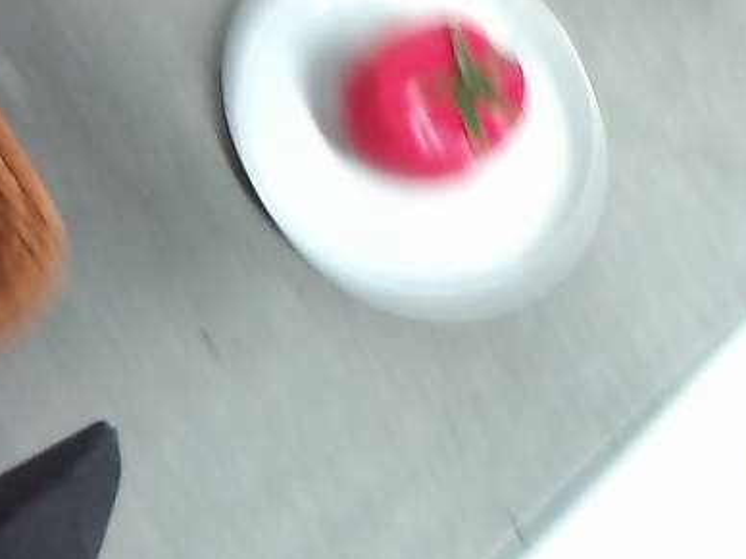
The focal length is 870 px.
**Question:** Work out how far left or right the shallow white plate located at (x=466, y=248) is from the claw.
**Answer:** right 9 mm

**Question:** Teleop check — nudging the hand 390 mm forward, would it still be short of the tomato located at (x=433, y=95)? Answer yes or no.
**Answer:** no

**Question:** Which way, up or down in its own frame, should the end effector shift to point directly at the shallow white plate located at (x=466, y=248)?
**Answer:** down

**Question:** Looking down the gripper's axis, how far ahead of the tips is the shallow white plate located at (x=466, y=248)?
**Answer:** approx. 279 mm

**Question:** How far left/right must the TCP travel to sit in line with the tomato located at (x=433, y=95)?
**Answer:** left 6 mm

